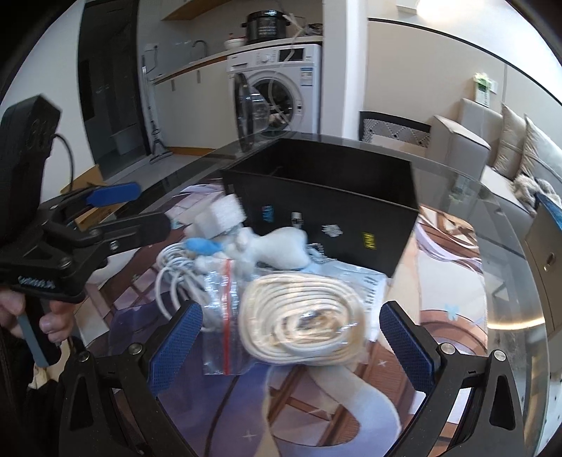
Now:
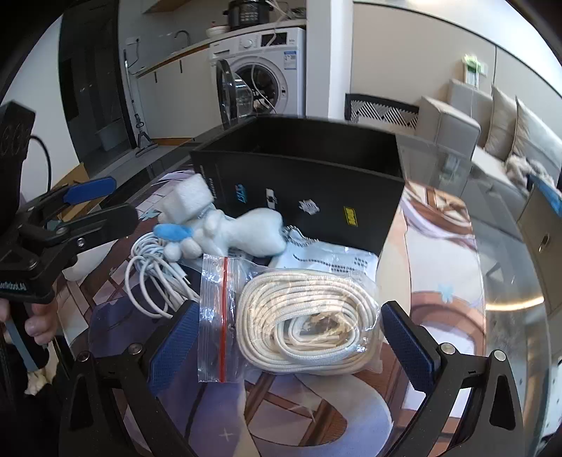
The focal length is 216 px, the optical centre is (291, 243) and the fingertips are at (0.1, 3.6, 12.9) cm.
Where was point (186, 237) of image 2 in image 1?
[217, 251]
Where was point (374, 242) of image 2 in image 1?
[387, 263]
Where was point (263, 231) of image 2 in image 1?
[289, 247]
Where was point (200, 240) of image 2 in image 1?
[232, 254]
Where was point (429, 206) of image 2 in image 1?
[439, 230]
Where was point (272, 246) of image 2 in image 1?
[297, 262]
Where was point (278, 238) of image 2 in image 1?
[303, 254]
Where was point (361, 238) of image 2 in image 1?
[373, 259]
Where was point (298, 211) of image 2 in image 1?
[320, 233]
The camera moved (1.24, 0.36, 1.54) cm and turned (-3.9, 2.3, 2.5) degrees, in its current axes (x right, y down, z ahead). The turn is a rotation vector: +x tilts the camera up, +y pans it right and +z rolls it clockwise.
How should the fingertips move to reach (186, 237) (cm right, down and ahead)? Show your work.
In image 1: (217, 251)
Lens distortion: too large to triangulate
Depth ~ 14.6 cm
Right of the camera ~ -7.7 cm
Down from the camera ~ -0.4 cm
Offset = (right, down, depth) - fingertips = (-7.7, -0.4, 14.6) - (0.1, 3.6, 12.9) = (-7.8, -4.0, 1.7) cm
Is that point where the fingertips would close? no
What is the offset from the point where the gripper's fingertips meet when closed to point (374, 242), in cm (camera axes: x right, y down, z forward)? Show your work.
In image 1: (387, 263)
Lens distortion: small
Corrected for the turn = (387, 263) rotated by (3.9, -2.3, -2.5) degrees = (377, 244)
Shift in x = 377 - 374 = 3 px, too small to triangulate
Depth ~ 16.2 cm
Right of the camera ~ 6.6 cm
Down from the camera ~ -0.1 cm
Offset = (right, down, depth) - fingertips = (6.6, -0.1, 16.2) - (0.1, 3.6, 12.9) = (6.5, -3.7, 3.3) cm
Is that point where the fingertips would close? no
